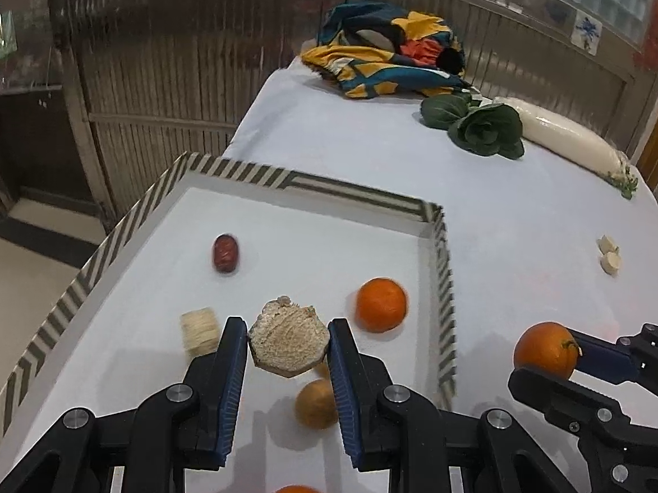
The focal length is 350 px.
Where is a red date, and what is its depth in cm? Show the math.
Pixel: (225, 249)
Edge pixels: (225, 234), (225, 273)
Span in pixels = 273 - 234 = 39 px
Actual span ≈ 2.8 cm
Depth = focal length · actual span / span in pixels = 350 · 2.8 / 39 = 25.1 cm
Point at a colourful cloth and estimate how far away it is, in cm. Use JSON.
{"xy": [374, 50], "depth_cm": 47.0}
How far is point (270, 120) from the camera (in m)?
0.432
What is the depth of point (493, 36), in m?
0.520
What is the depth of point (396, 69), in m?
0.461
